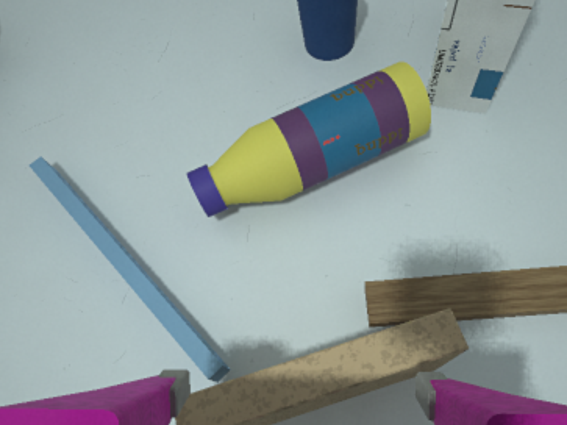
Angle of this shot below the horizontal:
61°
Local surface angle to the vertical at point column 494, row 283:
90°
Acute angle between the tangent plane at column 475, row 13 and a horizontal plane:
90°
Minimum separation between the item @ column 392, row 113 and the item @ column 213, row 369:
5 cm
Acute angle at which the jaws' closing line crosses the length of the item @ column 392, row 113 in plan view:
26°
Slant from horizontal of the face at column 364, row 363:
0°
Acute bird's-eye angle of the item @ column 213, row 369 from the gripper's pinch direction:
45°
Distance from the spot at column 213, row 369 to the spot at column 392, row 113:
18 cm
